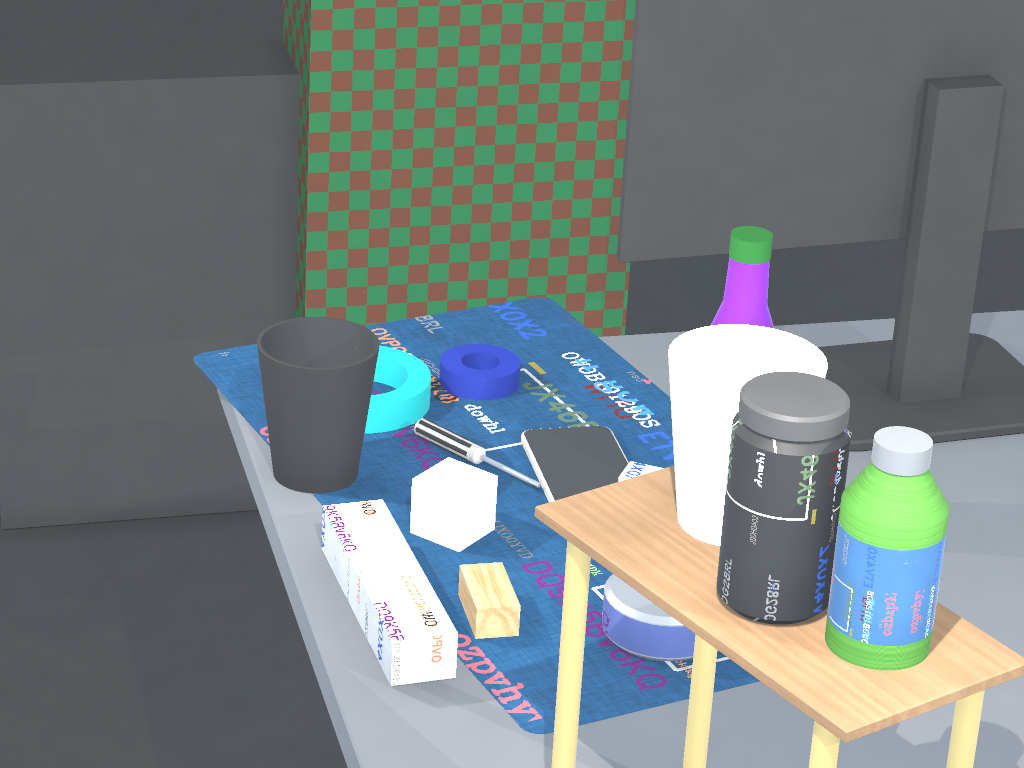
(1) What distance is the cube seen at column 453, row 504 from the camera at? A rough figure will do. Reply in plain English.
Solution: Approximately 2.0 m.
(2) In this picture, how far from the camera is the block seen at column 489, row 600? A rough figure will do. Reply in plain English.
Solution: The block seen at column 489, row 600 sits about 1.9 m away.
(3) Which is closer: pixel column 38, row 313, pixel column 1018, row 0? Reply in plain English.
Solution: Pixel column 1018, row 0 is closer.
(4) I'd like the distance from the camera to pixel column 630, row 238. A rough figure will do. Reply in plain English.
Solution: Approximately 2.1 m.
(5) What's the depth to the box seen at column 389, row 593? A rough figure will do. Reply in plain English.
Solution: Depth: 1.8 m.
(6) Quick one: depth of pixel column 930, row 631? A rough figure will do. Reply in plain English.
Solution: Estimated at 1.4 m.
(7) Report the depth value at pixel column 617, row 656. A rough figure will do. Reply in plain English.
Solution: Maybe 1.9 m.
